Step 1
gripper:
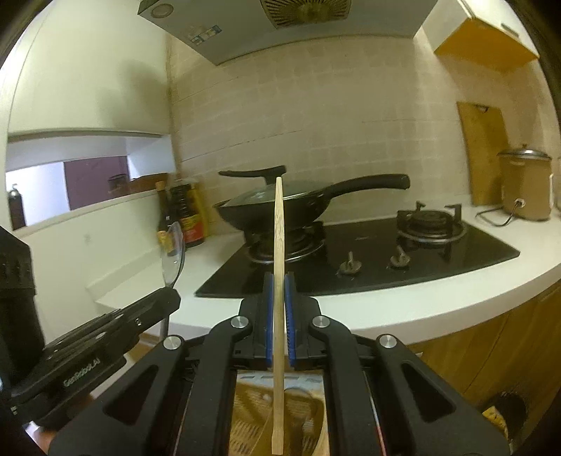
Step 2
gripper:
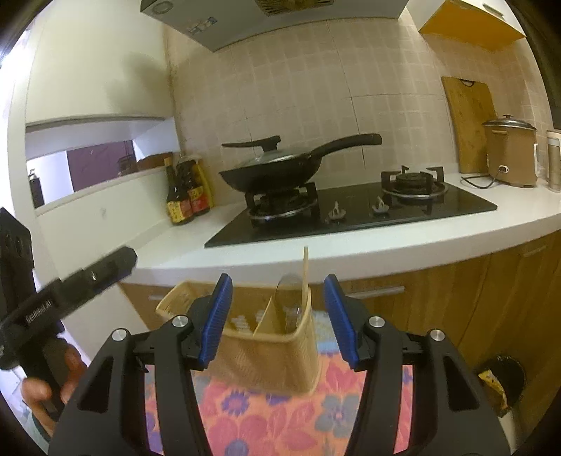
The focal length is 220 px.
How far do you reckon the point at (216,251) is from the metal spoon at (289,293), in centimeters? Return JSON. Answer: {"answer_cm": 27.9}
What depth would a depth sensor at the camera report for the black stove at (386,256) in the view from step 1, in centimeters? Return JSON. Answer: {"answer_cm": 41.8}
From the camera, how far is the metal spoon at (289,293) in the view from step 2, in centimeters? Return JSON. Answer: {"answer_cm": 22.8}
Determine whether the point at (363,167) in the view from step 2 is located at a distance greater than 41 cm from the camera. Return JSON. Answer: {"answer": true}
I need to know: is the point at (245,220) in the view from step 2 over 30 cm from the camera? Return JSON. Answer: {"answer": true}
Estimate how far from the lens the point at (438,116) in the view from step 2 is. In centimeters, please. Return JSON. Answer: {"answer_cm": 65.2}
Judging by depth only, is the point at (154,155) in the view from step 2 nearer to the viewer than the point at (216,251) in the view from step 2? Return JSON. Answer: {"answer": false}
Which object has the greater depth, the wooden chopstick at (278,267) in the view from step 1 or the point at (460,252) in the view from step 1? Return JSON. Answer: {"answer": "point at (460,252) in the view from step 1"}
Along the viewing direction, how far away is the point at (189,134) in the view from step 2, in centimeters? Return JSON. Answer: {"answer_cm": 90.8}
